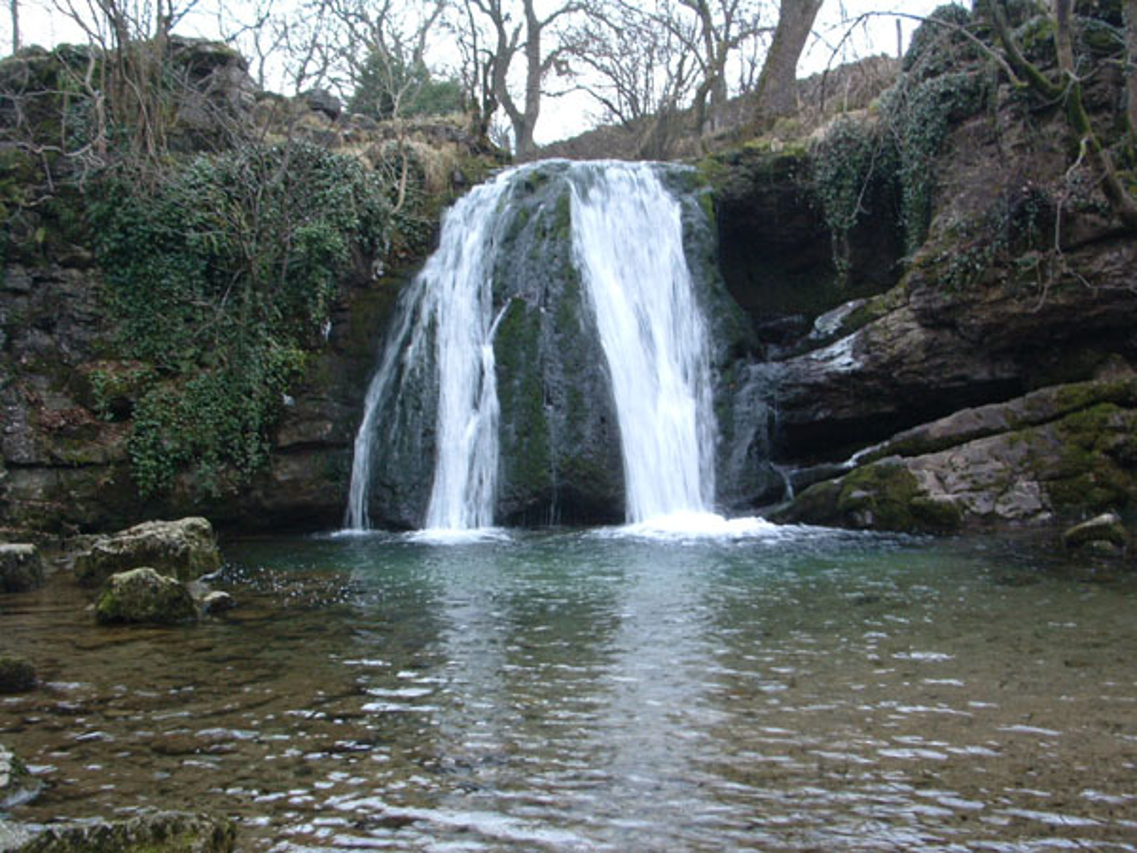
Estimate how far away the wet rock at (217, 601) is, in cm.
650.8
